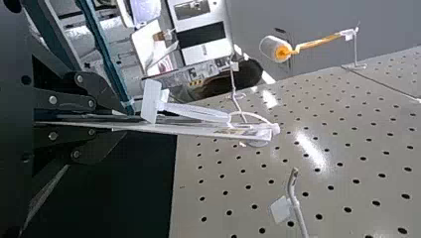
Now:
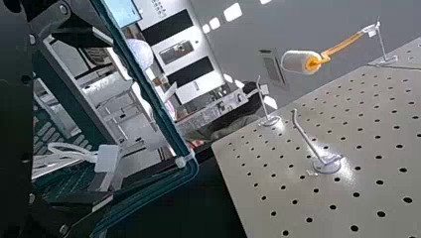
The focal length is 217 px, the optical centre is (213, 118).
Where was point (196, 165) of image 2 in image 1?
[133, 111]
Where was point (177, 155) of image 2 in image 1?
[119, 99]
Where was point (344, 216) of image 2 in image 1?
[246, 178]
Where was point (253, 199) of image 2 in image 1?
[191, 154]
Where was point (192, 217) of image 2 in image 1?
[144, 160]
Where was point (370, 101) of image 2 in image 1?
[320, 98]
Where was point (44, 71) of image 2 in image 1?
[29, 5]
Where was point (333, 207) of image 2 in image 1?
[243, 171]
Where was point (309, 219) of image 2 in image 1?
[222, 176]
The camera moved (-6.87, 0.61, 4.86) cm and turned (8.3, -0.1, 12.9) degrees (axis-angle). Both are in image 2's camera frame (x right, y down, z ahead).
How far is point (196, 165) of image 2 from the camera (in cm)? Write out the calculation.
In image 1: (133, 111)
Lens distortion: small
Corrected for the turn = (133, 111) rotated by (-8.3, 0.1, -12.9) degrees = (136, 161)
Shift in x = 136 - 196 = -60 px
Pixels from centre = 136 - 213 = -77 px
Depth = (focal length * move right - pixels from centre * move ahead) / shift = (217 * (-6.87) - (-77) * 4.86) / (-60) = (-1490.79 - (-374.22)) / (-60) = -1116.57 / (-60) = 18.6 cm
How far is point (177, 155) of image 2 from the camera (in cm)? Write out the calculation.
In image 1: (119, 99)
Lens distortion: small
Corrected for the turn = (119, 99) rotated by (-8.3, 0.1, -12.9) degrees = (121, 152)
Shift in x = 121 - 177 = -56 px
Pixels from centre = 121 - 213 = -92 px
Depth = (focal length * move right - pixels from centre * move ahead) / shift = (217 * (-6.87) - (-92) * 4.86) / (-56) = (-1490.79 - (-447.12)) / (-56) = -1043.67 / (-56) = 18.6 cm
